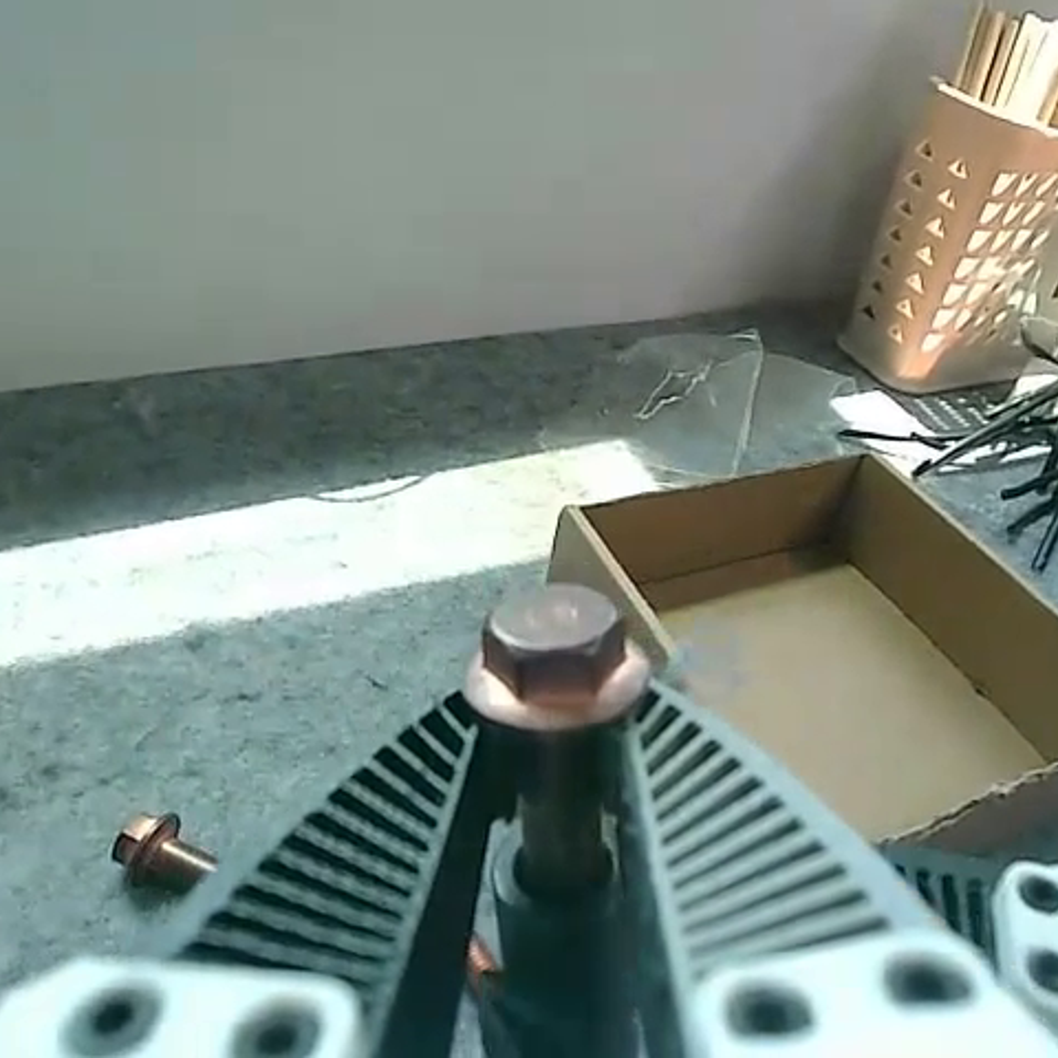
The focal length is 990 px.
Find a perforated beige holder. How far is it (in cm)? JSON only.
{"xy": [984, 181], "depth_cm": 50.7}
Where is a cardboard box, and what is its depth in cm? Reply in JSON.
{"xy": [880, 651], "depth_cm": 39.7}
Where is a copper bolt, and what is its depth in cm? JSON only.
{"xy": [159, 860], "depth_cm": 26.9}
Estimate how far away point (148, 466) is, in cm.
41.7
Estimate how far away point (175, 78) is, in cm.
39.8
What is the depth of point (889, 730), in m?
0.365
